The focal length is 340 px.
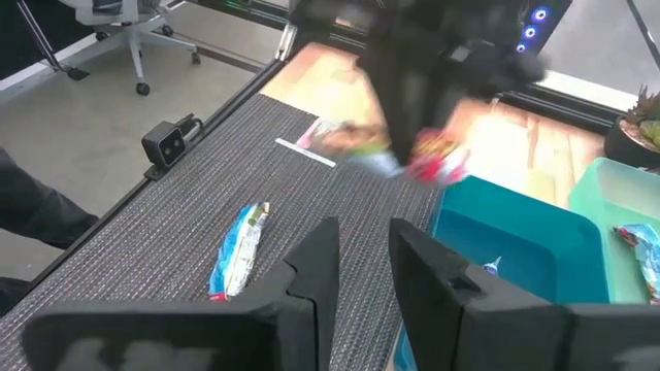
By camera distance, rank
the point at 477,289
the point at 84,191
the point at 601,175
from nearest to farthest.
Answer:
1. the point at 477,289
2. the point at 601,175
3. the point at 84,191

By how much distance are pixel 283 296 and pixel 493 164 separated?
22.00 inches

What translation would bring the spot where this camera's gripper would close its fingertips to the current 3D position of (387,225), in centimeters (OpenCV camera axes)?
(6.7, 3.7, 33.7)

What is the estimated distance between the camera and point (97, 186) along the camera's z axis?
1401mm

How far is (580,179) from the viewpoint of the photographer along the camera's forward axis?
1.772 feet

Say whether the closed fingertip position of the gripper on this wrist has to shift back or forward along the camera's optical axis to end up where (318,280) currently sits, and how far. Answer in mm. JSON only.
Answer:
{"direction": "back", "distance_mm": 40}

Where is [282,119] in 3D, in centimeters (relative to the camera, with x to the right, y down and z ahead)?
(-7.9, -10.8, 55.9)

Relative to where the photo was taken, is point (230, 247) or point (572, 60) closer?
point (230, 247)

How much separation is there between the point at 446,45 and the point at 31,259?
152.6cm

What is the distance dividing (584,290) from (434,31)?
1.152 feet

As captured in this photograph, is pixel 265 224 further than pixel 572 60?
No

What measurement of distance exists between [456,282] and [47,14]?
243.1 cm

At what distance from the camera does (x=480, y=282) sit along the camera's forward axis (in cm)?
6.6

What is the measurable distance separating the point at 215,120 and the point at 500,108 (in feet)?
1.731

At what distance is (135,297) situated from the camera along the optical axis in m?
0.353

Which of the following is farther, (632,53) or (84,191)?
(632,53)

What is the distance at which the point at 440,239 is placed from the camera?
1.440 ft

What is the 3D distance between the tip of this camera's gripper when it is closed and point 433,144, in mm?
118

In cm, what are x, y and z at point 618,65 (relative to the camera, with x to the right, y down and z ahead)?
(228.0, -93.1, 261.3)

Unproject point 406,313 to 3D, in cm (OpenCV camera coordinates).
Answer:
(2.1, 3.5, 9.0)

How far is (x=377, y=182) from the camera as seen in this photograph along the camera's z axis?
49.2 cm

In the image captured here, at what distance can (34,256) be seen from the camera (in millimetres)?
1180

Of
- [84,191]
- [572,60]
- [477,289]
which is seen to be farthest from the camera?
[572,60]

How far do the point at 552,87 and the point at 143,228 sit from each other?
77.9 cm

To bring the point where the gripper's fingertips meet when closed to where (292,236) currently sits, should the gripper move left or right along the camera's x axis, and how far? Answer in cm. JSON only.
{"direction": "left", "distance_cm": 5.7}

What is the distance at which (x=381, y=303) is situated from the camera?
37.8cm

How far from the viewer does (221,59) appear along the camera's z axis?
2.071m
